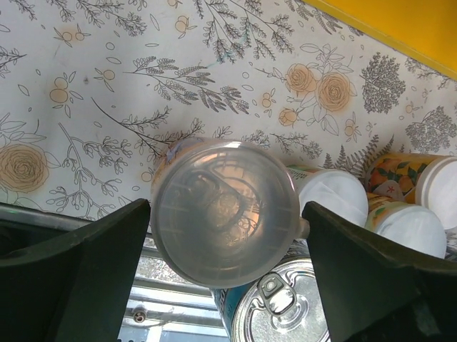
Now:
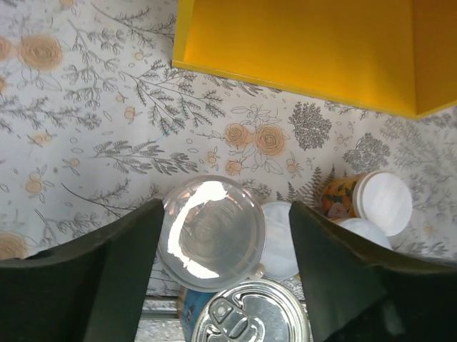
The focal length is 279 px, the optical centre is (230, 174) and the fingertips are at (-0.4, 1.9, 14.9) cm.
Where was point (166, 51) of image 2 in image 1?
out of view
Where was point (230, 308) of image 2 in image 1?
[281, 284]
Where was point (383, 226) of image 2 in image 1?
[442, 219]
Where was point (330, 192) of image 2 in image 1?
[385, 167]
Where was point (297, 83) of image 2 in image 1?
[385, 28]
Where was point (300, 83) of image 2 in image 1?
[389, 29]
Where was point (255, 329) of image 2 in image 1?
[299, 307]
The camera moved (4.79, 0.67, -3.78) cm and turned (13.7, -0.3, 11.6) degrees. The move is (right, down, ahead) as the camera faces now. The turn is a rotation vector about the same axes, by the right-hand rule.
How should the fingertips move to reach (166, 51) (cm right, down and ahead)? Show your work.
Same point in image 1: out of view, so can't triangulate
Estimated depth ≈ 31.6 cm
Right of the camera ≈ -7.3 cm
Down from the camera ≈ -14.1 cm
Offset = (right, down, depth) - fingertips = (-7.3, -14.1, 31.6) - (-0.4, 1.9, 14.9) = (-6.9, -16.0, 16.7) cm
Between the fingers? no
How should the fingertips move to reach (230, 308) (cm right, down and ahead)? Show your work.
Same point in image 1: (281, 284)
Lens distortion: small
With the camera's turn undone = (281, 284) rotated by (-13.7, 0.3, -11.6) degrees = (321, 355)
Disparity in x = 321 - 230 = 91 px
Pixels from centre = 321 - 230 = 91 px
Depth = (focal length · move right - pixels from centre · move ahead) / disparity = (279 · 4.79 - 91 · (-3.78)) / 91 = (1336.41 - (-343.98)) / 91 = 1680.39 / 91 = 18.5 cm
Right of the camera ≈ 0.1 cm
Down from the camera ≈ 9.0 cm
Offset = (right, down, depth) - fingertips = (0.1, 9.0, 18.5) - (-0.4, 1.9, 14.9) = (0.5, 7.1, 3.6) cm
Between the fingers? no
